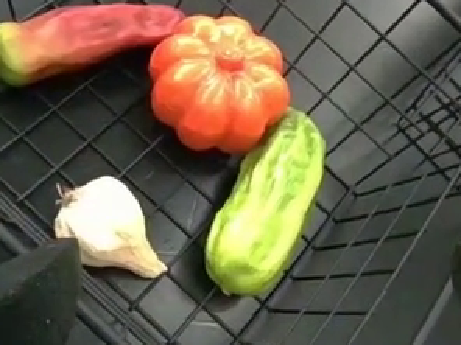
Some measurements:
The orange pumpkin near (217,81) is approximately 7.4 cm in width.
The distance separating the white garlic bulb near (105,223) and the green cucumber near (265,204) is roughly 8.1 cm.
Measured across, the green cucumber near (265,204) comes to 4.4 cm.
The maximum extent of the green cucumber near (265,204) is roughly 11.3 cm.
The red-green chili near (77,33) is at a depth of 27.9 cm.
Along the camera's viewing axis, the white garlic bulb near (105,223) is 24.5 cm out.
